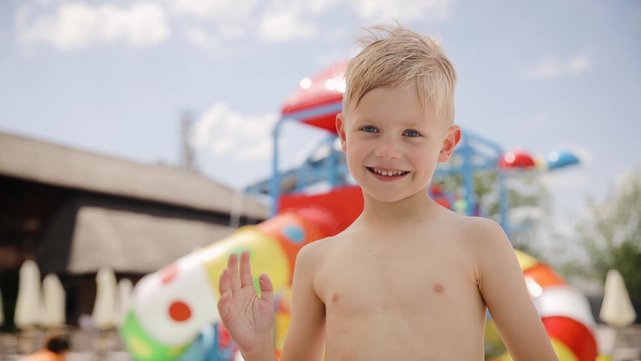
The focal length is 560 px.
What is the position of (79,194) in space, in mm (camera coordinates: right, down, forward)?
(-8151, 482, 18797)

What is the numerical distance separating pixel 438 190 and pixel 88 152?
16.6 m

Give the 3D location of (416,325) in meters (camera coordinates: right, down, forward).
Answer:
(0.20, 0.31, 1.18)

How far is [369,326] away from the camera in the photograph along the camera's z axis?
1210mm

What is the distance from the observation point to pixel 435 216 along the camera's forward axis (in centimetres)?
133

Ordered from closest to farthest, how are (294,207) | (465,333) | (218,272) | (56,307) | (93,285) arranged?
(465,333) → (218,272) → (294,207) → (56,307) → (93,285)

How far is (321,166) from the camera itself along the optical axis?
8164mm

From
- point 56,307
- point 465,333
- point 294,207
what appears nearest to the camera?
point 465,333

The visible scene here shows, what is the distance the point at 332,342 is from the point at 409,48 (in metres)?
0.71

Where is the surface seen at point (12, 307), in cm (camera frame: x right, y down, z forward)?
(-864, 355, 1562)

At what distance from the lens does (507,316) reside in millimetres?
1173

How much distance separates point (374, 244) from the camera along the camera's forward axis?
51.8 inches

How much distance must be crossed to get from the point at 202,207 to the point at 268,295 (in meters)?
20.8

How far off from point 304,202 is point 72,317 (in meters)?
13.9

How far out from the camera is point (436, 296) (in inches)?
46.9

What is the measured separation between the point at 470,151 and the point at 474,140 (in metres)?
0.33

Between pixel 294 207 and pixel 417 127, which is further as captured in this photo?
pixel 294 207

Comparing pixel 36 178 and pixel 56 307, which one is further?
pixel 36 178

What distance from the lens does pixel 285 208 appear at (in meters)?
6.46

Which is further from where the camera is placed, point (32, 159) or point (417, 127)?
point (32, 159)

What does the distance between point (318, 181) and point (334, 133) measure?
0.72 metres

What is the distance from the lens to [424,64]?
1.28m

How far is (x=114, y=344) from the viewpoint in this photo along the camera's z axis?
15.8m
